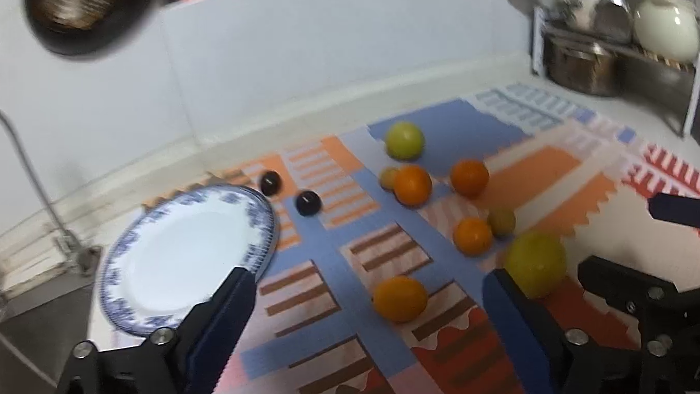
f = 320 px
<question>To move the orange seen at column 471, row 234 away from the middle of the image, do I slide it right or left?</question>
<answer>right</answer>
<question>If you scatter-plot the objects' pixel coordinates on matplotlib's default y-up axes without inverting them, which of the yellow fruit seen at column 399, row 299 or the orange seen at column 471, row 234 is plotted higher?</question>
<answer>the yellow fruit</answer>
